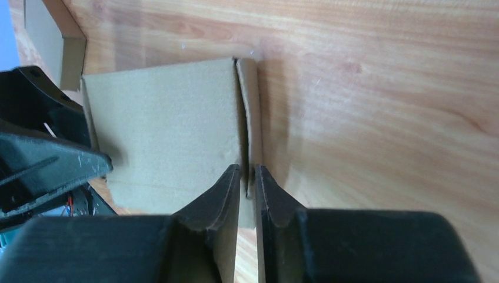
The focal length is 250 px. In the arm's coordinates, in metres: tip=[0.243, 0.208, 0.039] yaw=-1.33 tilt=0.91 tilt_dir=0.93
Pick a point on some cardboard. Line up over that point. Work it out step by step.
Cardboard: pixel (173, 114)
Spot straight below the gripper: (264, 159)
Error right in the picture ≈ -0.044 m
Error up in the picture ≈ 0.031 m
Picture right, in the arm's axes = (cos(yaw), sin(yaw)) = (cos(-1.33), sin(-1.33)) = (0.238, -0.971)
Picture up, in the arm's axes = (-sin(yaw), cos(yaw)) = (0.971, 0.238)
Move = error right × picture right + error up × picture up = -0.044 × (0.238, -0.971) + 0.031 × (0.971, 0.238) = (0.020, 0.050) m
Goal = tip + move = (0.243, 0.208) + (0.020, 0.050) = (0.263, 0.258) m
Length of the move = √(0.020² + 0.050²) = 0.054 m
Already lined up (within 0.02 m)? 0.054 ≥ 0.02, so no
